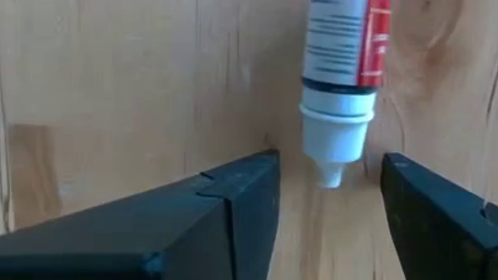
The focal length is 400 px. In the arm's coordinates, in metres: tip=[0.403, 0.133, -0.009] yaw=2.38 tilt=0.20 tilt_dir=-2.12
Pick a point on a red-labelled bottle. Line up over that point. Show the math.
Red-labelled bottle: pixel (343, 72)
Spot straight below the gripper: (337, 165)
Error right in the image ≈ -0.001 m
Error up in the image ≈ 0.027 m
Image right, in the arm's axes = (cos(yaw), sin(yaw)) = (cos(2.38), sin(2.38)) = (-0.724, 0.690)
Image up, in the arm's axes = (-sin(yaw), cos(yaw)) = (-0.690, -0.724)
Move = error right × image right + error up × image up = -0.001 × (-0.724, 0.690) + 0.027 × (-0.690, -0.724) = (-0.018, -0.020) m
New position = tip + move = (0.403, 0.133) + (-0.018, -0.020) = (0.385, 0.113) m
Length of the move = √((-0.018)² + (-0.020)²) = 0.027 m
Lined up to begin with (within 0.02 m)? 0.027 ≥ 0.02, so no
